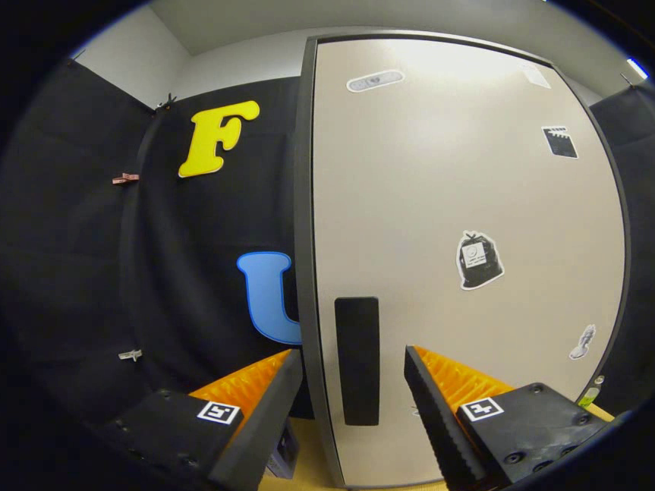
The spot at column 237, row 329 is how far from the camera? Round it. 26 inches.
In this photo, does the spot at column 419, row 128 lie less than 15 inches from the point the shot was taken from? Yes.
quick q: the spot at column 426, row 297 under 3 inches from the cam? No.
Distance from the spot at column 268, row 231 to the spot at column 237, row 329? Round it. 13 inches.
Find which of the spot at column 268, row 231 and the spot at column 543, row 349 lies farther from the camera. The spot at column 268, row 231.
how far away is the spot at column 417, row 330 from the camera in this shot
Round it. 6 inches.
